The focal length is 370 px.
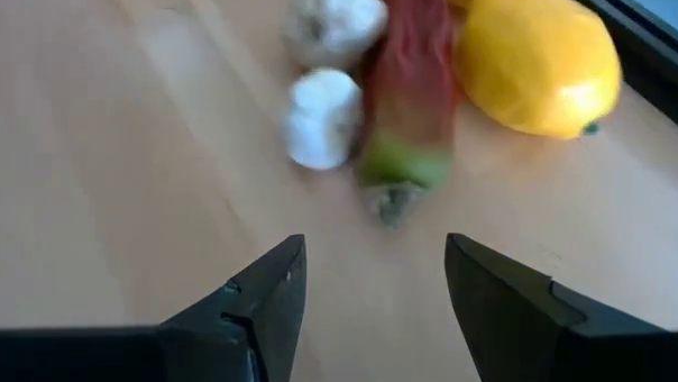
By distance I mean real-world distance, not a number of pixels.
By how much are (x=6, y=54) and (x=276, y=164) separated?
0.152 metres

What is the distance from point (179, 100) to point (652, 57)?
0.219 metres

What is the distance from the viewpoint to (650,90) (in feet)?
0.571

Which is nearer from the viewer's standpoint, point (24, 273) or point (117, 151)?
point (24, 273)

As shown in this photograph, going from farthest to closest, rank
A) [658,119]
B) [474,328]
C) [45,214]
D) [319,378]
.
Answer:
[658,119]
[45,214]
[319,378]
[474,328]

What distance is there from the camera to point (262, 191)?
151 mm

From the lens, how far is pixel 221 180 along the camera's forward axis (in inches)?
6.00

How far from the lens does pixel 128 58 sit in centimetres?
18.0

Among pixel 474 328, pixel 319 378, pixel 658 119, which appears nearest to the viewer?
pixel 474 328

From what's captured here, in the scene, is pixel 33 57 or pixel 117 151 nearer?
pixel 117 151

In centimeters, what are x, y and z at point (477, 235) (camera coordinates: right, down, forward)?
(5.5, 1.8, 14.5)

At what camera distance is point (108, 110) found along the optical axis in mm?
167

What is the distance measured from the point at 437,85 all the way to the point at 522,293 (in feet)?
0.294

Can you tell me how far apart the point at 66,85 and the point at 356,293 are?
0.166m

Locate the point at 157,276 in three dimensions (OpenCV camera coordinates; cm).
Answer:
(-6.7, 3.2, 13.5)

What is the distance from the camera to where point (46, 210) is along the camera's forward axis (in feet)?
0.476

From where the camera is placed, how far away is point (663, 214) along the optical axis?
15.0 centimetres

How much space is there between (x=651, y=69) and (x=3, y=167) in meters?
0.293

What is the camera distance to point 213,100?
17.0 centimetres

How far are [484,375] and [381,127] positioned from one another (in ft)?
0.265

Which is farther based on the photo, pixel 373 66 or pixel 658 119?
pixel 658 119

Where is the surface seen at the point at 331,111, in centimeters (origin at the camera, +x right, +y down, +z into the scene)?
(-0.3, -2.9, 13.5)

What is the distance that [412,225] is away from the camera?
0.478 feet
